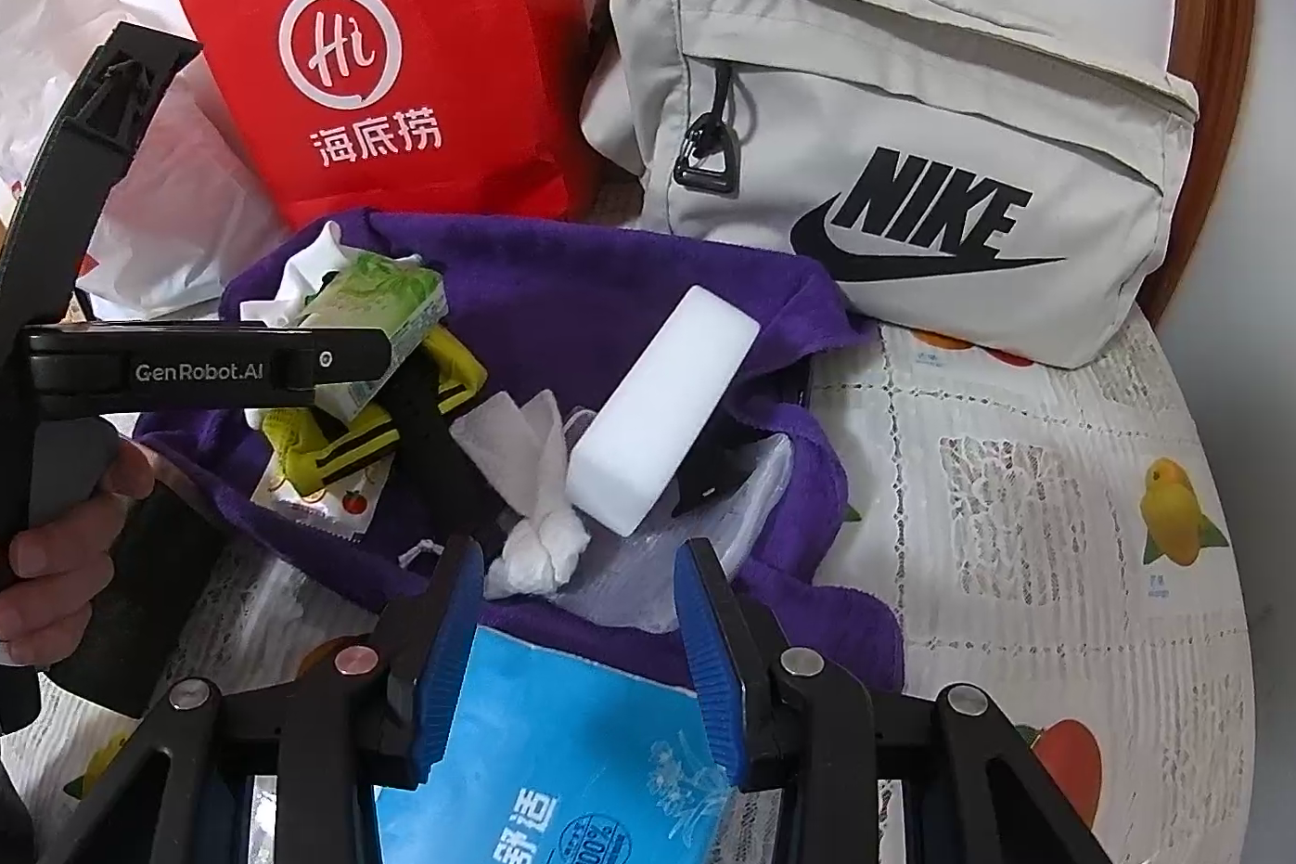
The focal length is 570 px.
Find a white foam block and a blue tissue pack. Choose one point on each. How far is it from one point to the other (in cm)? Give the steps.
White foam block: at (625, 460), depth: about 17.5 cm
Blue tissue pack: at (548, 854), depth: about 10.5 cm
Gap in the image plane: about 9.2 cm
Depth gap = 17.5 - 10.5 = 7.0 cm
Total distance = sqrt(gap in the image plane^2 + depth gap^2) = sqrt(9.2^2 + 7.0^2) = 11.6 cm
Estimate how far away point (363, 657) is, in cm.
7.5
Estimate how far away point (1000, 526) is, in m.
0.192
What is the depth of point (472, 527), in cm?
22.1
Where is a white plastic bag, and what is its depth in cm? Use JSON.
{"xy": [187, 221], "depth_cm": 33.2}
